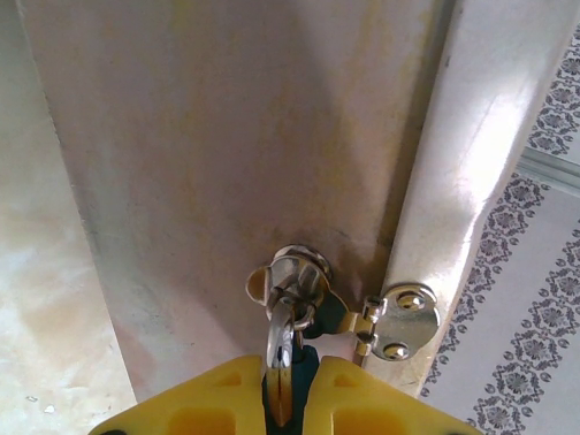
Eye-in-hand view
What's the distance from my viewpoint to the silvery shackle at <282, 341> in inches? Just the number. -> 3.1
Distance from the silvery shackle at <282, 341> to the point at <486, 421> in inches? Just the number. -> 28.5
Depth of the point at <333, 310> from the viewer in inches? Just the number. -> 3.4
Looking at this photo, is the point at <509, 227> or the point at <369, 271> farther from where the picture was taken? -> point at <509, 227>
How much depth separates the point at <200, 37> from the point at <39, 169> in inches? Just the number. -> 3.4
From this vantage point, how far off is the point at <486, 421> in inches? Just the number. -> 26.6
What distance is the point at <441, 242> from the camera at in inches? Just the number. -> 3.0
